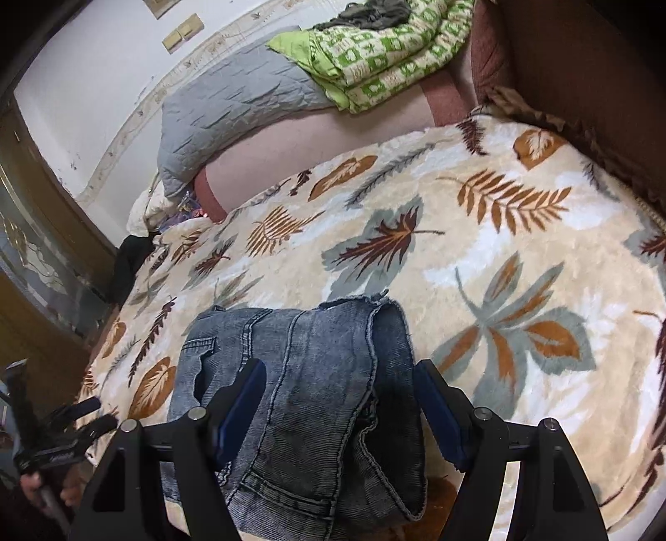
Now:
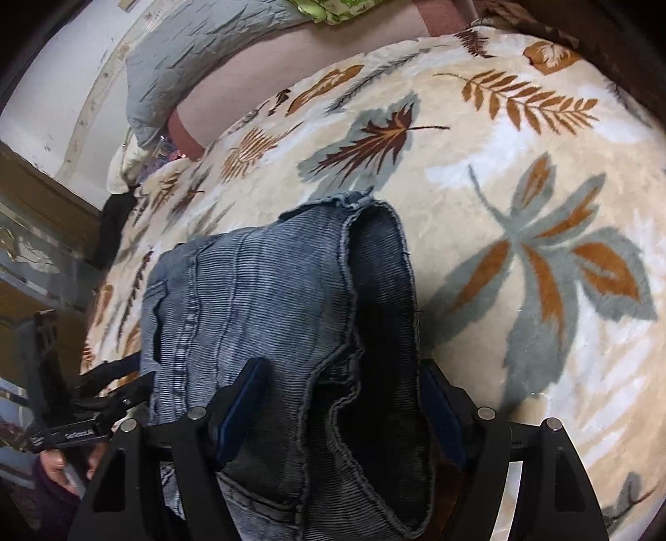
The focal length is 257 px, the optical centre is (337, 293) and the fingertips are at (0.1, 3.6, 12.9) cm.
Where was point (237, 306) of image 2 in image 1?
[290, 367]
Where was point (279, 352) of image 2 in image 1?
[322, 398]
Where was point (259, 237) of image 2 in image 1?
[309, 320]
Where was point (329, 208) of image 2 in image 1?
[359, 303]
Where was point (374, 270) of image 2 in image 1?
[386, 345]
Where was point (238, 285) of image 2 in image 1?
[291, 352]
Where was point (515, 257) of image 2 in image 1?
[482, 337]
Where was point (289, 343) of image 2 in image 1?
[329, 392]
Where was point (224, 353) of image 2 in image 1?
[280, 398]
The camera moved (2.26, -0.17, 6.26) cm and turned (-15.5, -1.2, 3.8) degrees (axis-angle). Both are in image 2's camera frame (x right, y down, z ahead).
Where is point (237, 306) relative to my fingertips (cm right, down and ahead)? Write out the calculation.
Same point in image 1: (290, 367)
Lens distortion: small
Without the rotation = (290, 367) rotated by (15.5, 1.2, -3.8) degrees = (300, 298)
Disparity in x = 300 - 237 = 63 px
Pixels from centre = 300 - 337 = -37 px
Depth = (focal length * move right - pixels from centre * move ahead) / disparity = (257 * 2.26 - (-37) * 6.26) / 63 = (580.82 - (-231.62)) / 63 = 812.44 / 63 = 12.9 cm
Right of the camera ≈ -5.4 cm
Down from the camera ≈ 0.7 cm
From the fingertips = (right, down, depth) - fingertips = (-5.4, 0.7, 12.9) - (0.1, 3.6, 12.9) = (-5.5, -2.9, 0.0) cm
Is that point where the fingertips would close? no
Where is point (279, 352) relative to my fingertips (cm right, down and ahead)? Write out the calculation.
Same point in image 1: (322, 398)
Lens distortion: small
Without the rotation = (322, 398) rotated by (15.5, 1.2, -3.8) degrees = (333, 324)
Disparity in x = 333 - 279 = 54 px
Pixels from centre = 333 - 337 = -4 px
Depth = (focal length * move right - pixels from centre * move ahead) / disparity = (257 * 2.26 - (-4) * 6.26) / 54 = (580.82 - (-25.04)) / 54 = 605.86 / 54 = 11.2 cm
Right of the camera = (x - centre x) * depth / focal length = (279 - 337) * 11.2 / 257 = -2.5 cm
Down from the camera = (y - centre y) * depth / focal length = (352 - 293) * 11.2 / 257 = 2.6 cm
From the fingertips = (right, down, depth) - fingertips = (-2.5, 2.6, 11.2) - (0.1, 3.6, 12.9) = (-2.6, -1.0, -1.7) cm
Is that point where the fingertips would close? maybe
